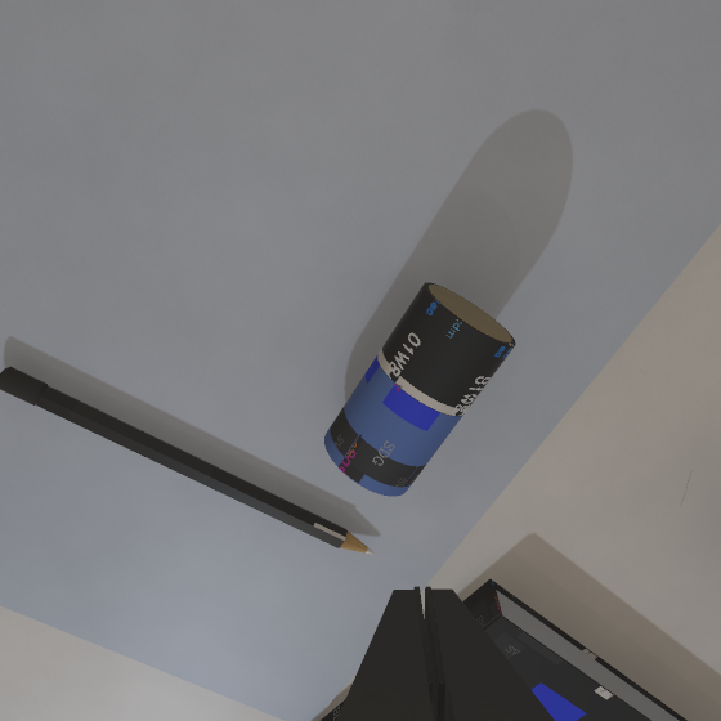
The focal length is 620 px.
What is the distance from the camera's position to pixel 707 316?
0.669 ft

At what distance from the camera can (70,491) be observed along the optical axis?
232 millimetres

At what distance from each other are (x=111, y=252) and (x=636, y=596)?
0.238 m

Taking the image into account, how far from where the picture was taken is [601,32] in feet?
0.561

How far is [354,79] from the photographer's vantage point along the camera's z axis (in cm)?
17.6

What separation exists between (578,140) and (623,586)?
0.574ft

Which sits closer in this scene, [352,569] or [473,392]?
[473,392]

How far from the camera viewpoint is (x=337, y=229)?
19.3cm

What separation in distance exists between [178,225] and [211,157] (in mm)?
24

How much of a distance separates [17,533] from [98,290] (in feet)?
0.359

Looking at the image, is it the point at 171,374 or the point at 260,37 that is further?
the point at 171,374

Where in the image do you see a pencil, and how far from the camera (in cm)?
[175,458], 21.7 cm

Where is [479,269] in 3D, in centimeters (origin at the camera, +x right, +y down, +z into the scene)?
(3.8, -2.9, 19.7)

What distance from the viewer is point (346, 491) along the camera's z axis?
0.757 ft

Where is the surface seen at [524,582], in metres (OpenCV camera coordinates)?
(0.066, 0.090, 0.249)

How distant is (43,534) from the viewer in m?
0.240

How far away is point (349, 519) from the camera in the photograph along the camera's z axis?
23.6cm

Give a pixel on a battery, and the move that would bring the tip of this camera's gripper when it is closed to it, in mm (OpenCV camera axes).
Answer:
(416, 390), offset (5, -37, 68)
